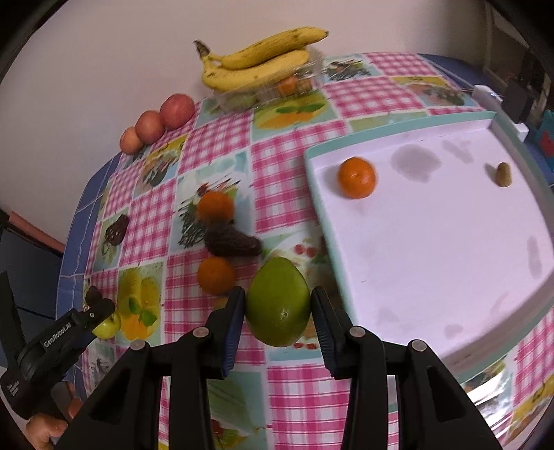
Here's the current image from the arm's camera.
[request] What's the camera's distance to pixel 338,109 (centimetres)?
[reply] Roughly 23.6 centimeters.
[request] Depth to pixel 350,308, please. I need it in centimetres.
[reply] I'd estimate 13.4 centimeters.
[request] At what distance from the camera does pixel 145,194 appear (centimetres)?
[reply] Somewhere near 31.4 centimeters.
